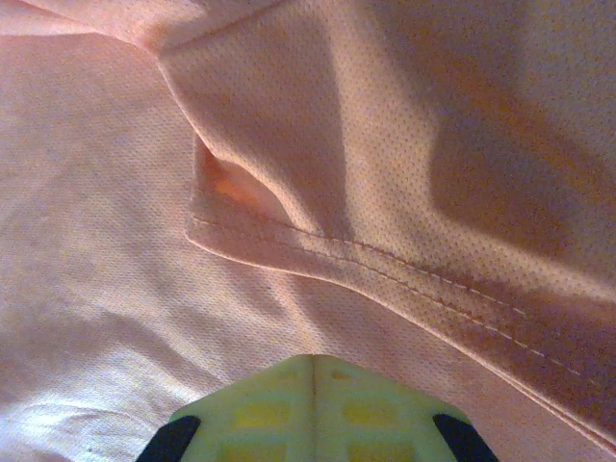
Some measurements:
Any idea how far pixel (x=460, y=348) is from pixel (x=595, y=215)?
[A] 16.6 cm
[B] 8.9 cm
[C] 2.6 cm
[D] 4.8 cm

D

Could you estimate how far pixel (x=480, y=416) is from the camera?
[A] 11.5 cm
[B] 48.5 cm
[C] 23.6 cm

A

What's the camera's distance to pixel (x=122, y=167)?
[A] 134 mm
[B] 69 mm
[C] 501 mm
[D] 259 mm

A

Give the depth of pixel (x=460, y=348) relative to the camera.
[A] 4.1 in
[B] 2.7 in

A

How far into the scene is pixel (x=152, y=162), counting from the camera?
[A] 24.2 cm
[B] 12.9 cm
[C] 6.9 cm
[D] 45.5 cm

B

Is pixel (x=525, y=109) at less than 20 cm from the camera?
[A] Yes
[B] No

A

